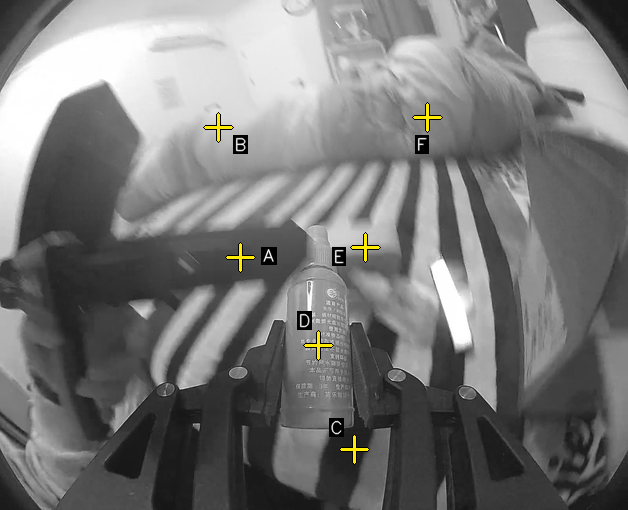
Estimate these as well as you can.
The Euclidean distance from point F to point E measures 460 mm.
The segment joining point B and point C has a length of 815 mm.
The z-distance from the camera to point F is 437 mm.
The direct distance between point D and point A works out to 47 mm.
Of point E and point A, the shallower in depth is point A.
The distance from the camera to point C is 139 mm.
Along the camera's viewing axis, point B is 620 mm out.
